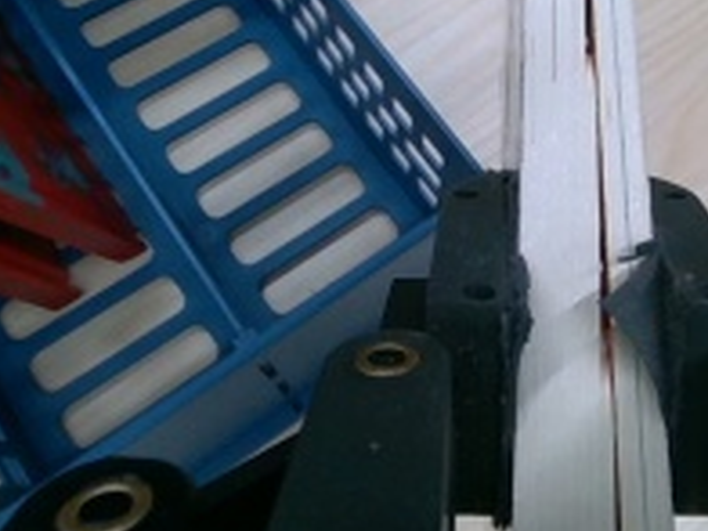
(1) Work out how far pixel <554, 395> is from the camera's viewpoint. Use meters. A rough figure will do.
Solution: 0.08
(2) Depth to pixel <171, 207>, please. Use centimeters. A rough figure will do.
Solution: 33
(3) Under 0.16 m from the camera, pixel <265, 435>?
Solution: No
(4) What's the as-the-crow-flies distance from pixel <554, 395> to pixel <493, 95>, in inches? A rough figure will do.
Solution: 11
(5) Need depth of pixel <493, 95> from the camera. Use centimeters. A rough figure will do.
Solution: 34
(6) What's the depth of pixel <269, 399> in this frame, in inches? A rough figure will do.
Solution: 11
